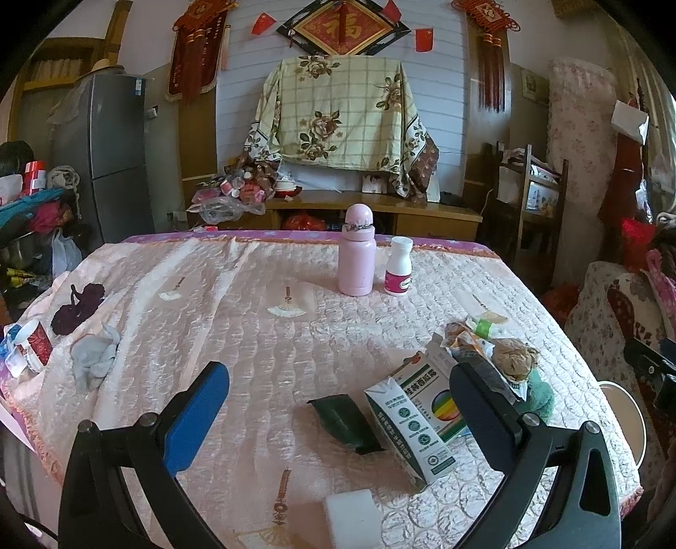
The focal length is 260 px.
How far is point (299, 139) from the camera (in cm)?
137.0
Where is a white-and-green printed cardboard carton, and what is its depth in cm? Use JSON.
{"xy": [416, 416], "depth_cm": 21.0}
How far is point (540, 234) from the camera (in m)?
1.200
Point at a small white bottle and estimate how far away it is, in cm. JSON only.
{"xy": [398, 267], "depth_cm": 45.8}
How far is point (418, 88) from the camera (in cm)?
122.7
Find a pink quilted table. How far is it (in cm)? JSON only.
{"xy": [237, 330], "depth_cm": 38.7}
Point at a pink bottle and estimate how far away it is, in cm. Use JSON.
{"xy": [356, 258], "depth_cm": 44.1}
